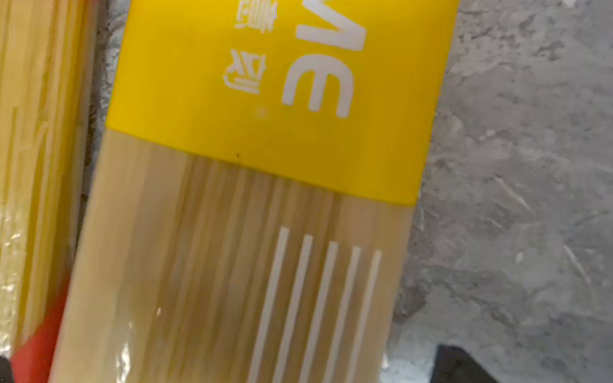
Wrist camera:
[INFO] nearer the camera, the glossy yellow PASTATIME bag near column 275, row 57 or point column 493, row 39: the glossy yellow PASTATIME bag near column 275, row 57
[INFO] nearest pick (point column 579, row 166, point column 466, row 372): point column 466, row 372
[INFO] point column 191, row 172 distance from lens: 11 centimeters
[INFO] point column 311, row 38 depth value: 11 centimeters
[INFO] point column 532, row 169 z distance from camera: 14 centimeters
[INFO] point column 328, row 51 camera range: 11 centimeters
